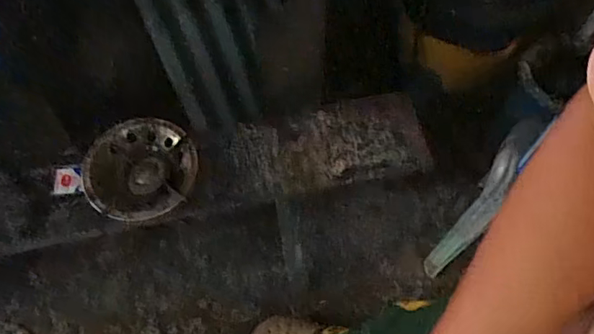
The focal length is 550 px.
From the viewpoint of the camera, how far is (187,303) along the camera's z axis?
4.248 feet

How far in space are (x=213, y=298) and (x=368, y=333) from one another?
0.38 m

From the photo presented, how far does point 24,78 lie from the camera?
40.18 inches

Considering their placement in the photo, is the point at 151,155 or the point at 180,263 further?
the point at 180,263

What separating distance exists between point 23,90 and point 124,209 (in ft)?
0.98

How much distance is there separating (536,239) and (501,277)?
1.35 inches

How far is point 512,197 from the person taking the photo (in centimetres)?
36.6

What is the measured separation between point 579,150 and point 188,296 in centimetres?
109.2

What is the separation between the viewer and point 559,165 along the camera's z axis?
1.155 ft

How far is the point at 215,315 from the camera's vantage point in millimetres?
1293

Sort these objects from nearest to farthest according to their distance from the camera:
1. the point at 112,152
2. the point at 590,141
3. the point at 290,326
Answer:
the point at 590,141, the point at 112,152, the point at 290,326

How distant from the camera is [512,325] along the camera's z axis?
1.193 ft

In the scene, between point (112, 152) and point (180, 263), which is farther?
point (180, 263)

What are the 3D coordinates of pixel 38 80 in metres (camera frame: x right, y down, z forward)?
(-0.481, -0.162, 1.023)

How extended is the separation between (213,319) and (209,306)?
0.03 metres

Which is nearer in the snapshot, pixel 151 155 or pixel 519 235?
pixel 519 235

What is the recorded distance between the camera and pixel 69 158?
107.3cm

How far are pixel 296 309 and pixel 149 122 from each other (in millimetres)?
574

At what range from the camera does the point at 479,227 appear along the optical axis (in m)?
1.13

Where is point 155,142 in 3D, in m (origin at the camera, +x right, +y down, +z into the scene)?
(-0.277, -0.049, 1.074)

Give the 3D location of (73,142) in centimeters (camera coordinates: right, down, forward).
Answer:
(-43.8, -4.7, 107.8)

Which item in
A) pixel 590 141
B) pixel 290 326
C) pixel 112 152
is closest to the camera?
pixel 590 141

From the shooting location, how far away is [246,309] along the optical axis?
1304 millimetres
